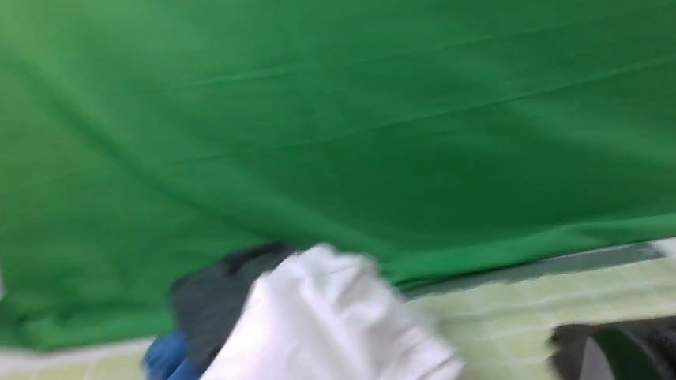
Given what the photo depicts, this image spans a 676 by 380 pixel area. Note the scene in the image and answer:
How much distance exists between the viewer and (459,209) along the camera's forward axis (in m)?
0.690

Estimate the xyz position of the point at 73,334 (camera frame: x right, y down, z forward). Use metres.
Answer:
(-0.239, 0.131, 0.653)

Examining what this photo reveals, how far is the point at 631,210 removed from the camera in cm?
70.5

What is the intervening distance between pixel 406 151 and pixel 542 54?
152 millimetres

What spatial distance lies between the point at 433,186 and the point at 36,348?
0.389m

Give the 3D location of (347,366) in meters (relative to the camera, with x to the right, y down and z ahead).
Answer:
(0.005, 0.102, 0.411)

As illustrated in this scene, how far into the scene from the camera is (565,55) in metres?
0.650

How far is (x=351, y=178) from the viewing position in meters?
0.670

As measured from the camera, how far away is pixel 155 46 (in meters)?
0.622

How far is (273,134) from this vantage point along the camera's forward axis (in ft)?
2.133

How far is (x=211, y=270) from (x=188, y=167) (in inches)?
5.70

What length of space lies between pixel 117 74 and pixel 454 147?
12.15 inches

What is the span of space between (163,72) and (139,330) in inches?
9.14

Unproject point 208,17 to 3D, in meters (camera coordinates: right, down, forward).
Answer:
(-0.111, -0.147, 0.616)

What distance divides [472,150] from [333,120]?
136mm

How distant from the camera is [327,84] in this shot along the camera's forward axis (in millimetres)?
640

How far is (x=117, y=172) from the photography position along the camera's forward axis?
65.0 cm

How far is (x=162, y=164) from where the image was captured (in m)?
0.649
